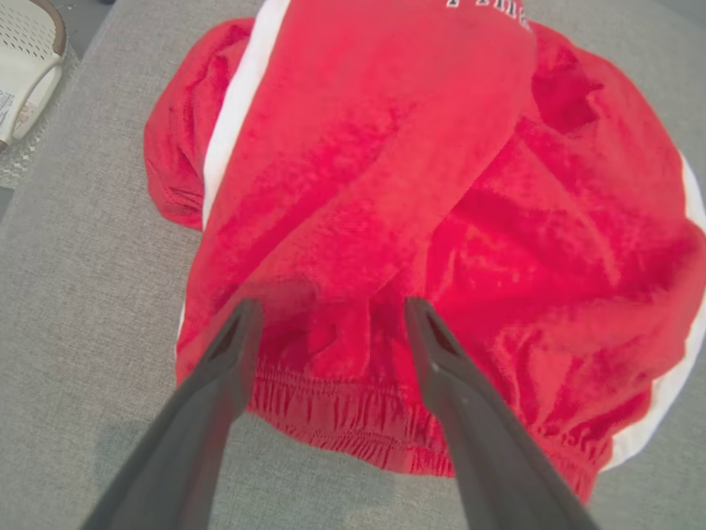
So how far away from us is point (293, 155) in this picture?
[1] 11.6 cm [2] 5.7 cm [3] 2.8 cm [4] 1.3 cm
1
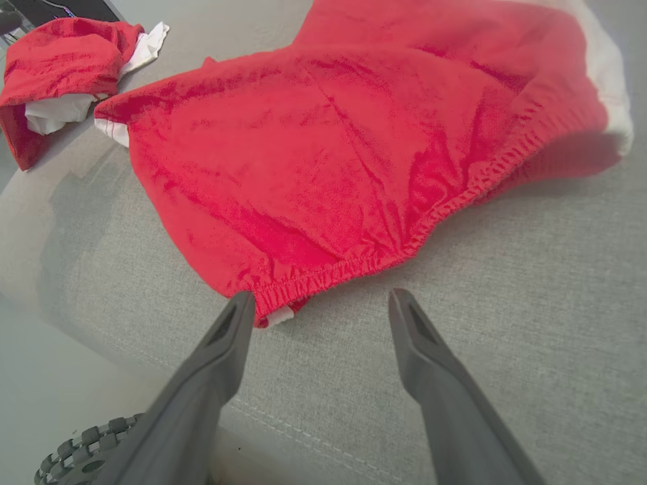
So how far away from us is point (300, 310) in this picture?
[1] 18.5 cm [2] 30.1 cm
1
